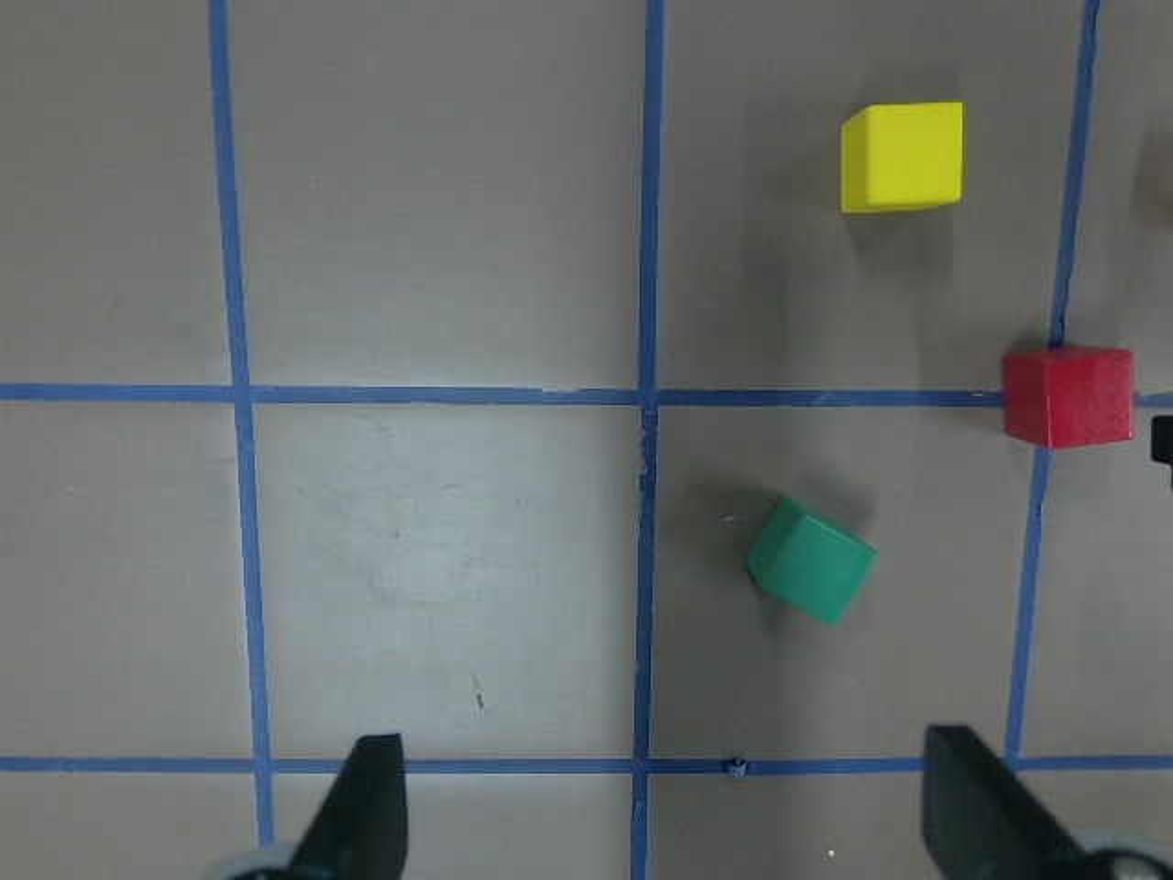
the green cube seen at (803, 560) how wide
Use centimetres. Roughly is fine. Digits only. 6
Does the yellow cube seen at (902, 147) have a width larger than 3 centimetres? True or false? true
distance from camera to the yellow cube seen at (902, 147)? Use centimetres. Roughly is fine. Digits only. 43
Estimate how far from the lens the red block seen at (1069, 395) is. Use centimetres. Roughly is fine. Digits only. 46
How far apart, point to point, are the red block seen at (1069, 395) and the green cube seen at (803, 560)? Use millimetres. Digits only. 168
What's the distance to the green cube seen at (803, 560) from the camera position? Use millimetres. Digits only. 468
